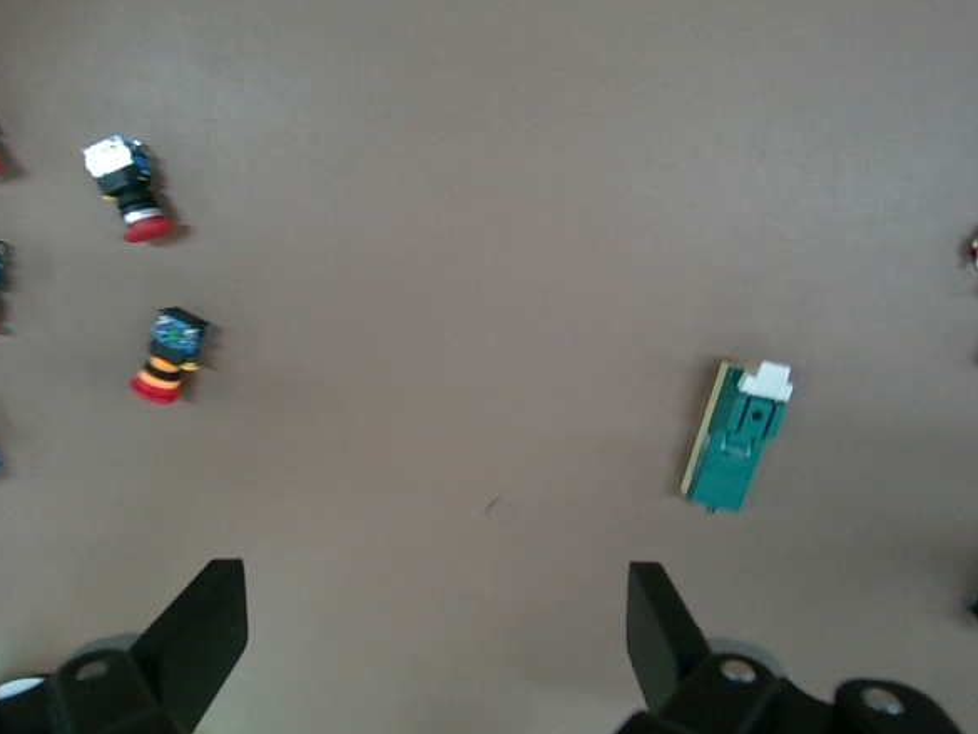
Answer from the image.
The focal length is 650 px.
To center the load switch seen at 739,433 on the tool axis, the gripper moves 21.9 cm to the right and 3.3 cm down.
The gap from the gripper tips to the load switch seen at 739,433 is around 41.3 cm.
